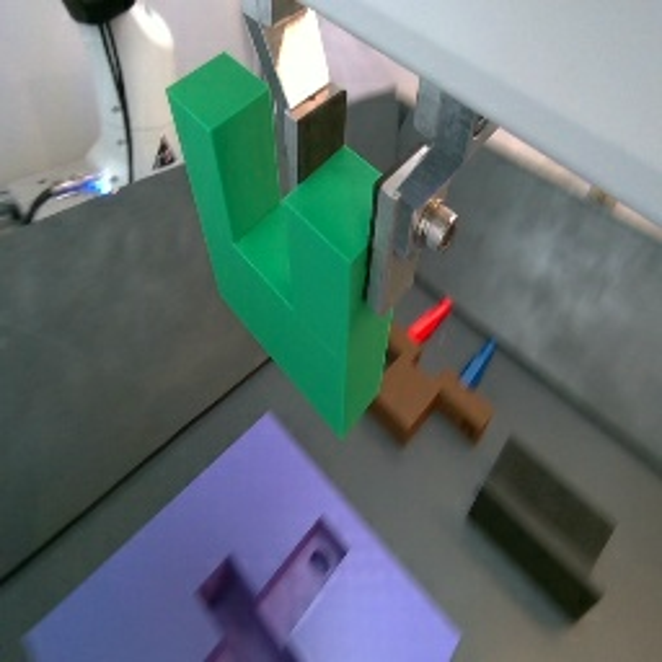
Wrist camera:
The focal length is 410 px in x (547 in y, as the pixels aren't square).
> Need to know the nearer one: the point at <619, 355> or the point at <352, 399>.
point at <352, 399>
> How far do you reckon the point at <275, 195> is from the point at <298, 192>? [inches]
2.3
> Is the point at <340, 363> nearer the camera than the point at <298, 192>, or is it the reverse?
point at <298, 192>
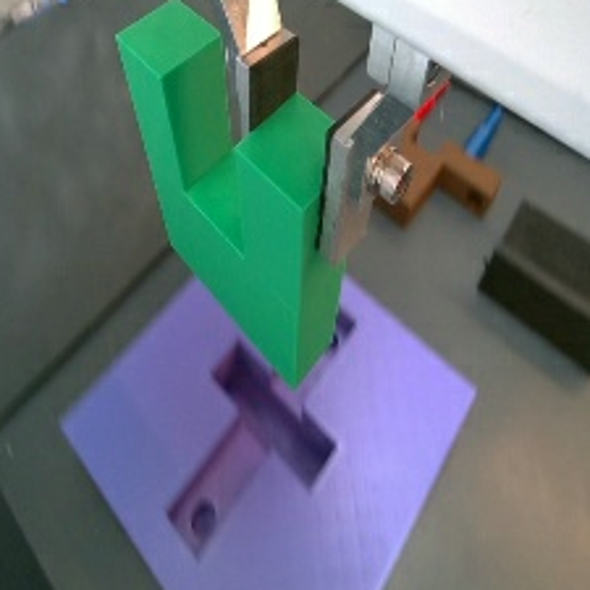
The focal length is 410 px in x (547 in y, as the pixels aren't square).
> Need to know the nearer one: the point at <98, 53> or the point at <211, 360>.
point at <211, 360>
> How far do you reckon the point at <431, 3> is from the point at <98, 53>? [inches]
16.1
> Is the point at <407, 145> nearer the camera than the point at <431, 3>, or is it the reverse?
point at <431, 3>
